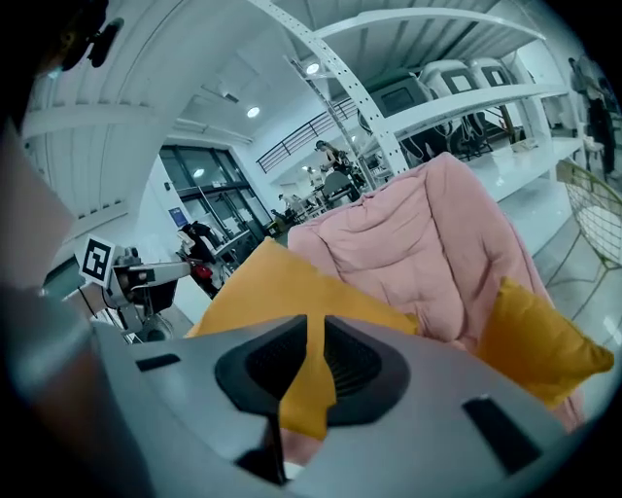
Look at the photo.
So how far away from us is the spot at pixel x=311, y=125 in this picture? -> Its depth is about 439 centimeters.
So how far away from us is the spot at pixel x=340, y=232 in this picture? -> The spot at pixel x=340, y=232 sits about 47 centimeters away.
I want to know how far the spot at pixel x=390, y=366 is from the camera. -> That's 4 centimeters.
What's the z-distance of the spot at pixel x=210, y=244 from the camera? -> The spot at pixel x=210, y=244 sits about 251 centimeters away.
depth from camera for the spot at pixel x=292, y=134 -> The camera is 463 centimeters from the spot at pixel x=292, y=134.
Estimate depth: the spot at pixel x=344, y=338. -> That's 8 centimeters.
the depth at the spot at pixel x=243, y=120? -> I'd say 393 centimeters.
How far is the spot at pixel x=340, y=232 from the spot at pixel x=390, y=366? -> The distance is about 44 centimeters.
